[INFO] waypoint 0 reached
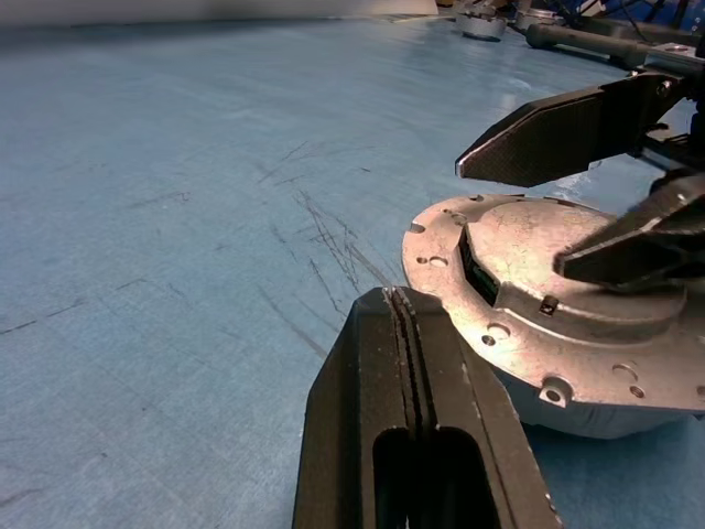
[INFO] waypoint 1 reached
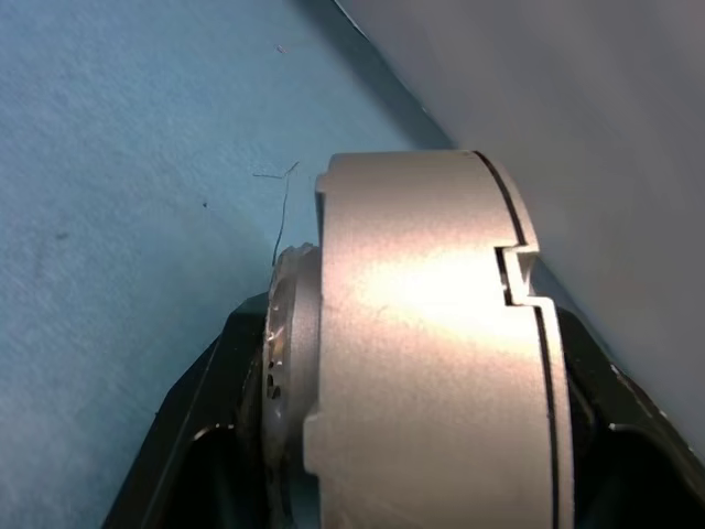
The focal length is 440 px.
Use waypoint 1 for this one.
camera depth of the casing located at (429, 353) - 6 centimetres.
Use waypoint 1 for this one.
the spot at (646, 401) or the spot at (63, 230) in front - The spot at (646, 401).
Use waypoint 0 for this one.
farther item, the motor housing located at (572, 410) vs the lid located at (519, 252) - The lid.
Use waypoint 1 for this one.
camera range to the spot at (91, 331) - 9 centimetres.
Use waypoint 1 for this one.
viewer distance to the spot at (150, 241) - 11 centimetres.
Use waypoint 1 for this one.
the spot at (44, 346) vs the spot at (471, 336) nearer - The spot at (471, 336).
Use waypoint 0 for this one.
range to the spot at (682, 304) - 12 centimetres.
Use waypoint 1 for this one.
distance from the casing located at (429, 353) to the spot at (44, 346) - 8 centimetres.
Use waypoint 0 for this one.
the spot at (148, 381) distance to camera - 12 centimetres.
